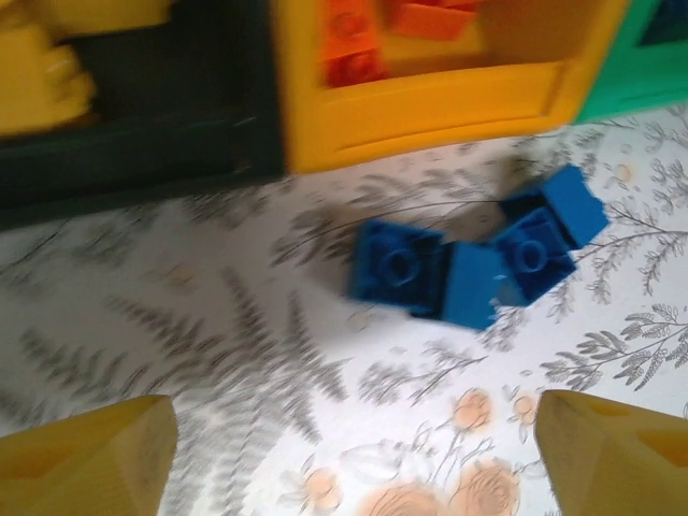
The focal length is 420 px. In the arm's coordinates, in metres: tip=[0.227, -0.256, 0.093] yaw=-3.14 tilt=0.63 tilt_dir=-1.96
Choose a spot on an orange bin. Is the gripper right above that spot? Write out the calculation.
Orange bin: pixel (430, 102)
Spot straight below the gripper: (303, 367)
Gap right in the image ~ 0.038 m
Gap up in the image ~ 0.095 m
Image right, in the arm's axes = (cos(yaw), sin(yaw)) = (cos(-3.14), sin(-3.14)) = (-1.000, -0.002)
Image up, in the arm's axes = (-sin(yaw), cos(yaw)) = (0.002, -1.000)
Move = gap right * image right + gap up * image up = 0.038 * (-1.000, -0.002) + 0.095 * (0.002, -1.000) = (-0.038, -0.095) m
Goal = tip + move = (0.227, -0.256) + (-0.038, -0.095) = (0.189, -0.351) m
Distance to move = sqrt((-0.038)**2 + (-0.095)**2) = 0.102 m
Lined up (within 0.02 m)? 0.102 >= 0.02, so no
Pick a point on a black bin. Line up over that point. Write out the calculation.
Black bin: pixel (129, 151)
Spot straight below the gripper: (303, 367)
Gap right in the image ~ -0.058 m
Gap up in the image ~ 0.070 m
Image right, in the arm's axes = (cos(yaw), sin(yaw)) = (cos(-3.14), sin(-3.14)) = (-1.000, -0.002)
Image up, in the arm's axes = (-sin(yaw), cos(yaw)) = (0.002, -1.000)
Move = gap right * image right + gap up * image up = -0.058 * (-1.000, -0.002) + 0.070 * (0.002, -1.000) = (0.058, -0.070) m
Goal = tip + move = (0.227, -0.256) + (0.058, -0.070) = (0.285, -0.326) m
Distance to move = sqrt(0.058**2 + (-0.070)**2) = 0.091 m
Lined up already (within 0.02 m)? 0.091 >= 0.02, so no
